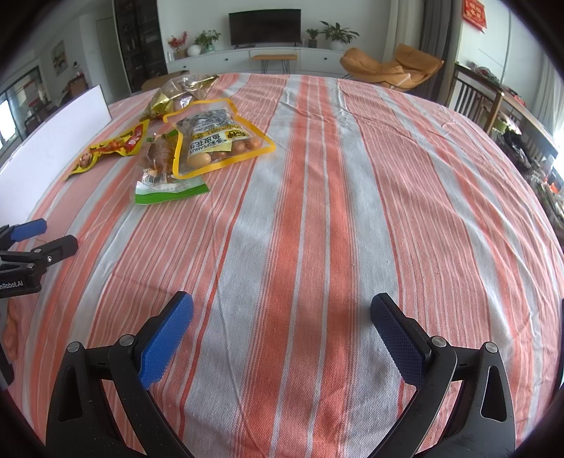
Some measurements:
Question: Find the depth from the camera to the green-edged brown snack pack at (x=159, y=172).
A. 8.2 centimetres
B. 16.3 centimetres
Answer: B.

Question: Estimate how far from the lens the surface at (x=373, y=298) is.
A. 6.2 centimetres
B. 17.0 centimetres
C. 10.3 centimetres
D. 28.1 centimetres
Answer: C.

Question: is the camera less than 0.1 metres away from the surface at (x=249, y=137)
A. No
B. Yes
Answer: A.

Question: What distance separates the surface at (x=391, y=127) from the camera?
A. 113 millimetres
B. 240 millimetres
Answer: B.

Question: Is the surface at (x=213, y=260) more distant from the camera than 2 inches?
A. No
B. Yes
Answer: B.

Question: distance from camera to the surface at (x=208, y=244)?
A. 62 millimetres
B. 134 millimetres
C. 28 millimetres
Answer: B.

